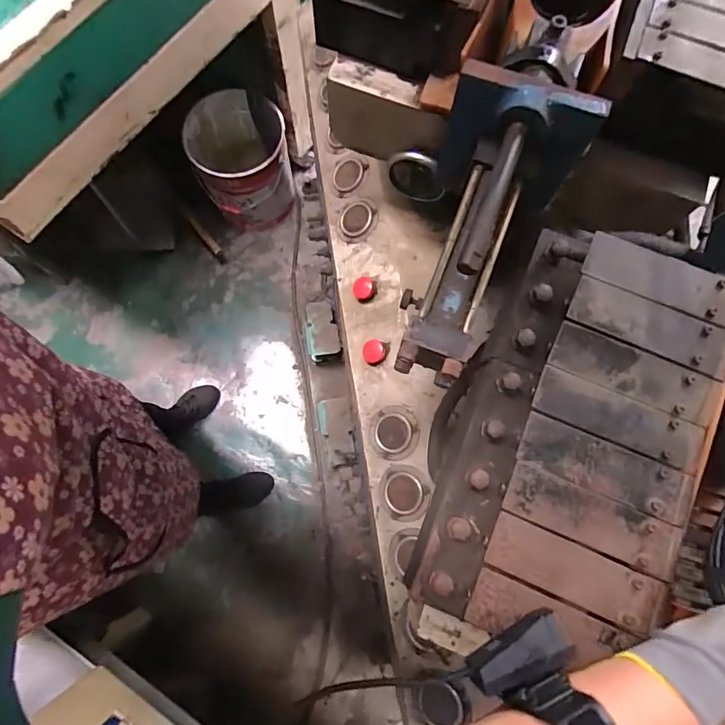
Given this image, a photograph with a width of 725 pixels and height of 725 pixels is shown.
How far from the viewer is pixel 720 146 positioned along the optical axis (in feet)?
1.805

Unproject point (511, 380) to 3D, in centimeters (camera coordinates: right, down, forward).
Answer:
(14.8, 1.8, 45.4)

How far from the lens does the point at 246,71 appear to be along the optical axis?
131.3cm

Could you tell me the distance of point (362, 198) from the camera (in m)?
0.870

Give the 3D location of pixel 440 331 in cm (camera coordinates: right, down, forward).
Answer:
(7.3, -2.9, 43.1)

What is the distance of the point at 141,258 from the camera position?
5.183 ft

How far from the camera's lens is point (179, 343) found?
1551 millimetres

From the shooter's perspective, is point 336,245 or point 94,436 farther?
point 336,245

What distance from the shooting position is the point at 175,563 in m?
1.379

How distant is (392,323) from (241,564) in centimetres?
101.6

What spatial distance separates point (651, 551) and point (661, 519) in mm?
31

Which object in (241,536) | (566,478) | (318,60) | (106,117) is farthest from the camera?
(241,536)

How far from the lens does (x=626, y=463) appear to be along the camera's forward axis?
424 millimetres

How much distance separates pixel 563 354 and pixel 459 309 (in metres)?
0.111

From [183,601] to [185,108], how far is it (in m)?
1.494

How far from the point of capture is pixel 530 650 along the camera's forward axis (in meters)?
0.302

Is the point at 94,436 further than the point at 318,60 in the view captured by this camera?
No

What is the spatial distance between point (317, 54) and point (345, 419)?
0.925 metres

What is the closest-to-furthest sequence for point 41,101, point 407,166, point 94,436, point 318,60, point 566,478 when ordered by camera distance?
point 566,478 → point 94,436 → point 407,166 → point 41,101 → point 318,60

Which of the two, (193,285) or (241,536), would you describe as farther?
(193,285)

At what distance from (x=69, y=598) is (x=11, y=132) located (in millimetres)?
729

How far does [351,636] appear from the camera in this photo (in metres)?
1.337

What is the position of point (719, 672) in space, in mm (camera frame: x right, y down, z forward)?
(233, 203, 299)
